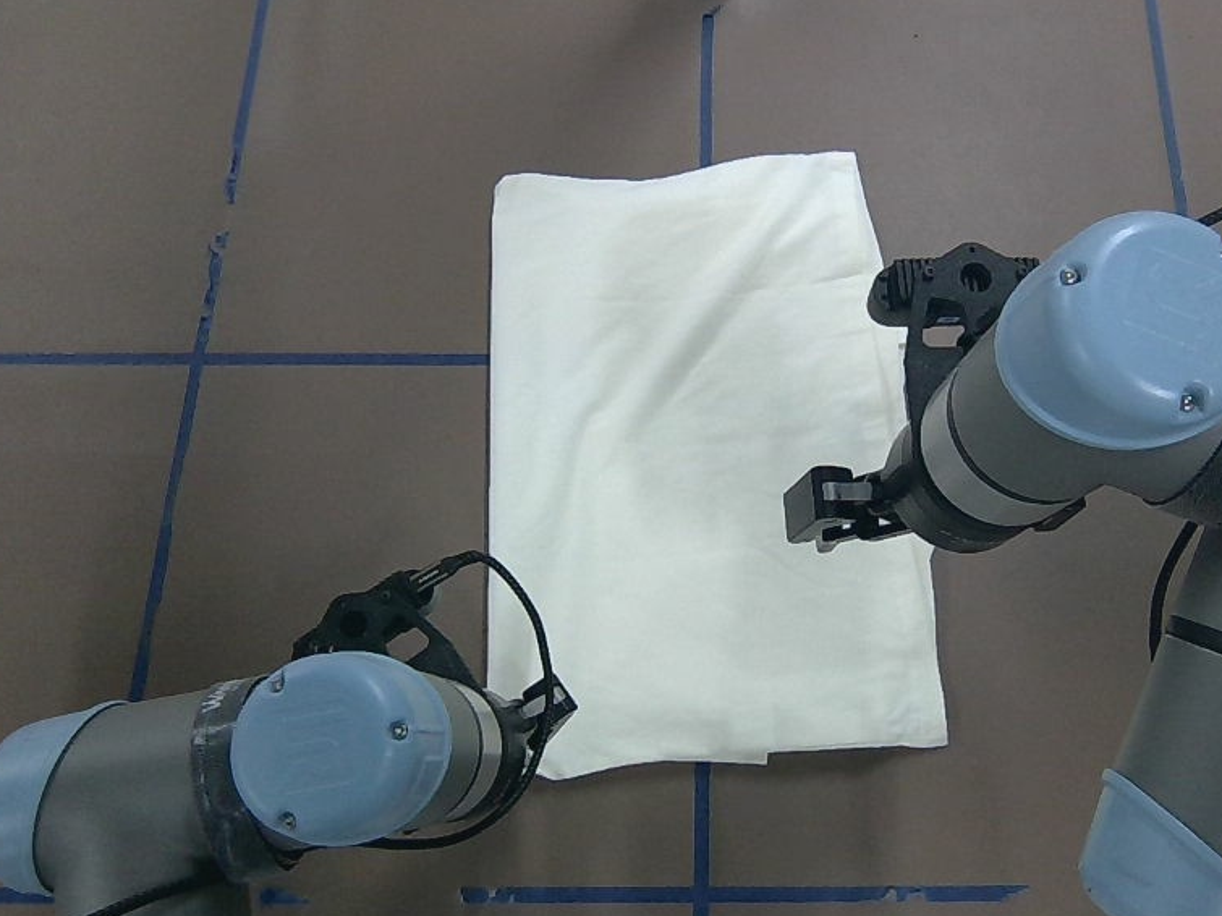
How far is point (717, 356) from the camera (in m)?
0.90
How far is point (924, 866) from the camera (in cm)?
76.5
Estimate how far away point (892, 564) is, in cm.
82.8
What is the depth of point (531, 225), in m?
0.92
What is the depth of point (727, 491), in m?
0.85
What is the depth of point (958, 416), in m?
0.45
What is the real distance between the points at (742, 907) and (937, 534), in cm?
35.4
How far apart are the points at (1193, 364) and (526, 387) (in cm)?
60.3
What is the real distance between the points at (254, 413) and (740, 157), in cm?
44.2
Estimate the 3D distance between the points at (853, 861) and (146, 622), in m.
0.53
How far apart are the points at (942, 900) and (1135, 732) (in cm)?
38.8
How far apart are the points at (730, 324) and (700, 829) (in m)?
0.39
